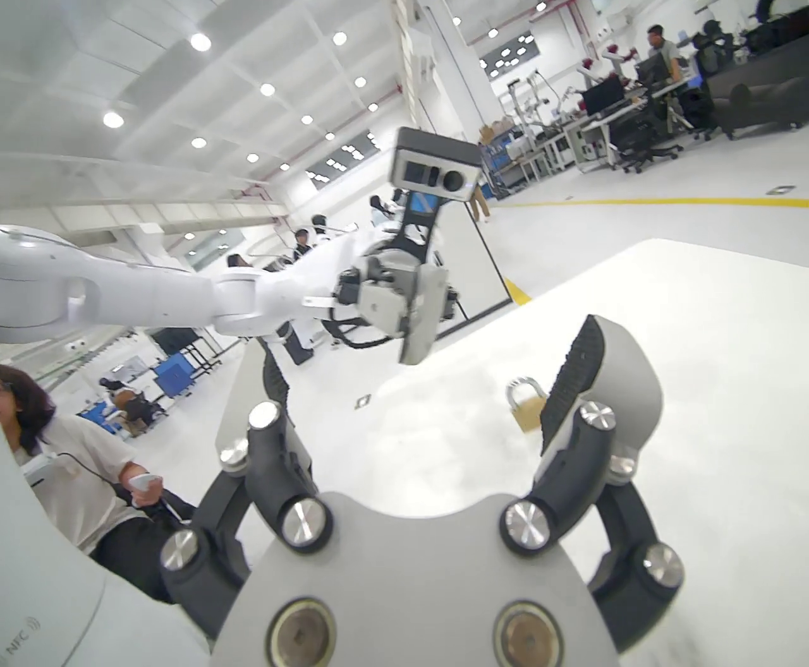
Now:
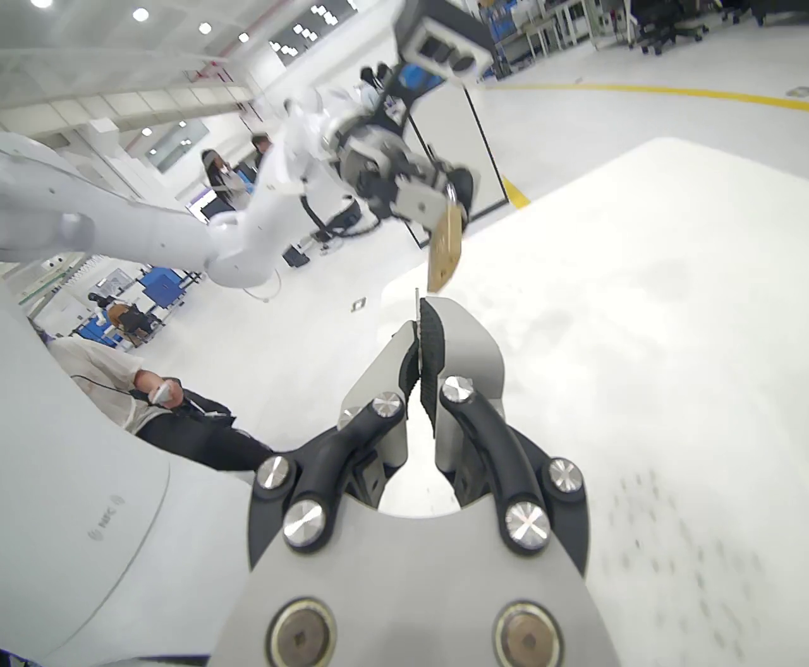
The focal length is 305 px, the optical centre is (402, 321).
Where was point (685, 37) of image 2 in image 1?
[661, 157]
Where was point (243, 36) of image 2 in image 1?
[284, 166]
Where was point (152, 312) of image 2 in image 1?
[157, 401]
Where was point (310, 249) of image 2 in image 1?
[320, 345]
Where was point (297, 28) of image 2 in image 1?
[329, 161]
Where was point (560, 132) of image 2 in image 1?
[557, 241]
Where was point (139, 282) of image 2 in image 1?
[153, 370]
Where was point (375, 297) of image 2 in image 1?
[381, 394]
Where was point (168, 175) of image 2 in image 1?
[202, 273]
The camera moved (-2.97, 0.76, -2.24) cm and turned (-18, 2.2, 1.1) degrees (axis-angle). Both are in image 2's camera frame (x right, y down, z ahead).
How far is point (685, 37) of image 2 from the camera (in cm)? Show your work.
Match in image 1: (661, 157)
Lens distortion: too large to triangulate
Depth by eye ≈ 245.5 cm
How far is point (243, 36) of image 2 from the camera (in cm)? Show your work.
Match in image 1: (284, 166)
Lens distortion: too large to triangulate
Depth by eye ≈ 447.4 cm
